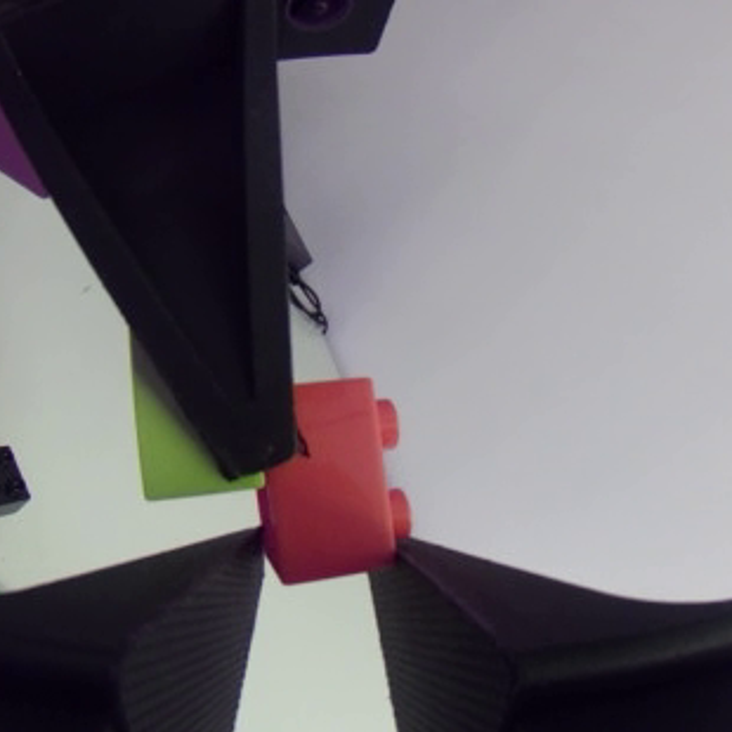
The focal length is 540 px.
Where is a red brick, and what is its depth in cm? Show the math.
Position in the image: (336, 485)
Endpoints: (317, 381), (343, 575)
Size in the image = sqrt((343 - 317)^2 + (575 - 381)^2) = 196 px
Physical size: about 3.6 cm
Distance = focal length * physical size / size in the image = 540 * 3.6 / 196 = 9.9 cm
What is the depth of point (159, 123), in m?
0.07
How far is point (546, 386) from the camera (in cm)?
67.3
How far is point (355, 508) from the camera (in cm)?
9.4
